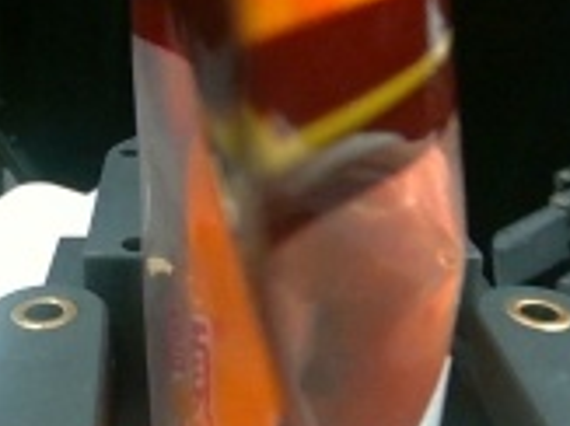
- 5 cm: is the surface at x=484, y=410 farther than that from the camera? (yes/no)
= Yes.
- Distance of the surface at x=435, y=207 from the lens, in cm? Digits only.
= 6.2
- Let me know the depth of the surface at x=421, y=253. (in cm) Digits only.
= 6.2
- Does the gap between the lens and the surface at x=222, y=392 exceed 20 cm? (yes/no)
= No.
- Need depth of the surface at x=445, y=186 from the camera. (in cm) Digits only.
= 6.3
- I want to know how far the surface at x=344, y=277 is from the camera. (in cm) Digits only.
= 6.0
